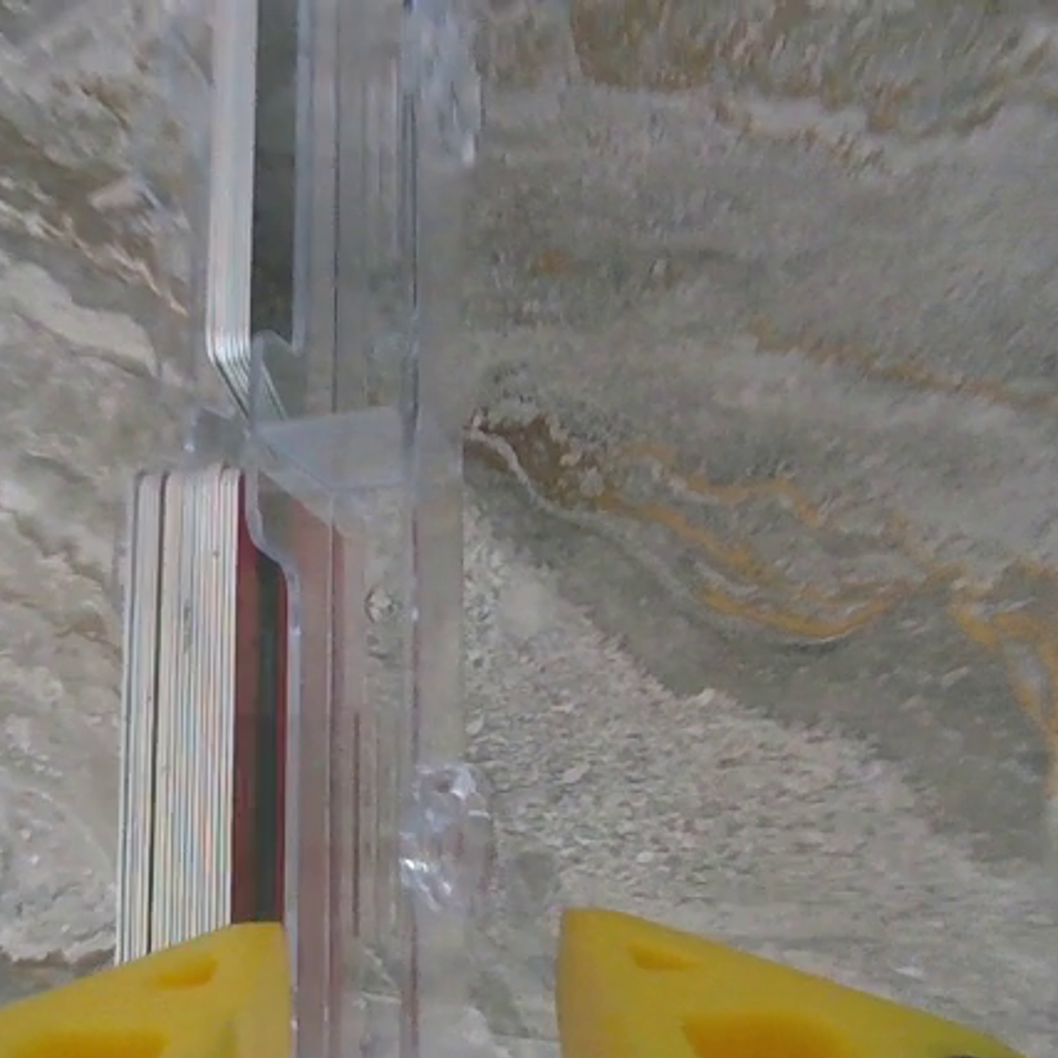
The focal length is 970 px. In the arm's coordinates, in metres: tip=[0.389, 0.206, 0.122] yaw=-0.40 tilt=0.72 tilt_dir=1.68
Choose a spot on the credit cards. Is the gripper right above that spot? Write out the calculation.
Credit cards: pixel (192, 717)
Where the gripper would land: (635, 860)
Error right in the picture ≈ -0.031 m
Error up in the picture ≈ 0.025 m
Picture right, in the arm's axes = (cos(yaw), sin(yaw)) = (cos(-0.40), sin(-0.40)) = (0.921, -0.389)
Picture up, in the arm's axes = (-sin(yaw), cos(yaw)) = (0.389, 0.921)
Move = error right × picture right + error up × picture up = -0.031 × (0.921, -0.389) + 0.025 × (0.389, 0.921) = (-0.019, 0.035) m
New position = tip + move = (0.389, 0.206) + (-0.019, 0.035) = (0.370, 0.241) m
Distance to move = √((-0.019)² + 0.035²) = 0.040 m
Lined up (within 0.02 m)? 0.040 ≥ 0.02, so no
